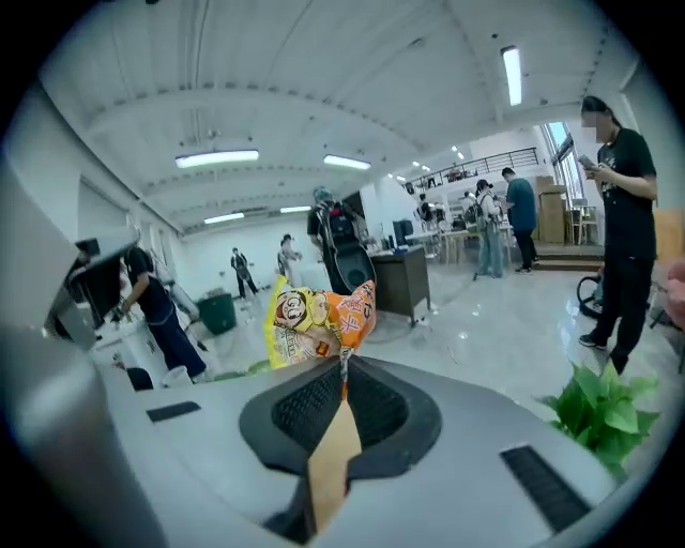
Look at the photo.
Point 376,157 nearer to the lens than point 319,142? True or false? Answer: False
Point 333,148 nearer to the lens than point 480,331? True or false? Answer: False
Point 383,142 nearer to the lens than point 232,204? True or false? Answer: True
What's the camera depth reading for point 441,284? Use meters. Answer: It's 2.48 metres away.
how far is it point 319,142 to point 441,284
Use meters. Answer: Approximately 3.35 metres.
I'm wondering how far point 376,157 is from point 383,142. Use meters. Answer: I'd say 0.69 metres.
